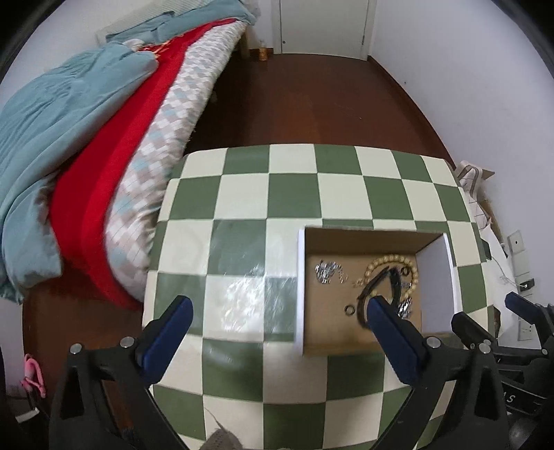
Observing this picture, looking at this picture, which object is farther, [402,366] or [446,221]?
[446,221]

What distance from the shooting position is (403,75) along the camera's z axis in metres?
1.029

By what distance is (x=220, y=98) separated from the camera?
44.64 inches

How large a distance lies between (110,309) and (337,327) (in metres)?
0.890

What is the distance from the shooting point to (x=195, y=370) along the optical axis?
0.676 feet

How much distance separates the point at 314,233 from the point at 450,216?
0.273 m

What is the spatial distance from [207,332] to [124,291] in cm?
21.1

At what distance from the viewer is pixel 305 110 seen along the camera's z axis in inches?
41.12

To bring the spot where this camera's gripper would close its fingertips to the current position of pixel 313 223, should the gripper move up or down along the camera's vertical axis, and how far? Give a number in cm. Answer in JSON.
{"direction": "up", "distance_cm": 5.0}

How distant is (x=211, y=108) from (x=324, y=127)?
700mm

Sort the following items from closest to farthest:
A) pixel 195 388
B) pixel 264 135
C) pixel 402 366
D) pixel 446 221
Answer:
pixel 402 366 → pixel 195 388 → pixel 446 221 → pixel 264 135

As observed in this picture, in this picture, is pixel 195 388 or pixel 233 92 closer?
pixel 195 388

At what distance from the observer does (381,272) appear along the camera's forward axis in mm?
226

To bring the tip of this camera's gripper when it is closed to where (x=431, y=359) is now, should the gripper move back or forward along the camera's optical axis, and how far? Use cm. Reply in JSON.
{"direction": "back", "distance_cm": 7.6}

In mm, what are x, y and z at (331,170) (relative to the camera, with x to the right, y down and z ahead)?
(83, -100, 315)

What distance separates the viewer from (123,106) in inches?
14.82

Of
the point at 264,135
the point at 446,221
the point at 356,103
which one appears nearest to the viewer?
the point at 446,221

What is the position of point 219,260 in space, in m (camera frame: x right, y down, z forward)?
(-0.076, 0.033, 0.263)

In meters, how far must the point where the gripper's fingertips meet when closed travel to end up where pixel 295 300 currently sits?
0.120

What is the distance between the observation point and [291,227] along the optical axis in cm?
27.9

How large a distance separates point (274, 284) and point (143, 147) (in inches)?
14.34

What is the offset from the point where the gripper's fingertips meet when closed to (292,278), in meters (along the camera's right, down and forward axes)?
(0.016, 0.017, 0.122)

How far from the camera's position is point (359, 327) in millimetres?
224

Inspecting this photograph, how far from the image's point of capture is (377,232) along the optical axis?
7.94 inches

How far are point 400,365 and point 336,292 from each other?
0.175 metres

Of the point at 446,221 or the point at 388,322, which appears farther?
the point at 446,221

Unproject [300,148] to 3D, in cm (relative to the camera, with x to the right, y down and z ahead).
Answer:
(3.6, -14.5, 33.6)
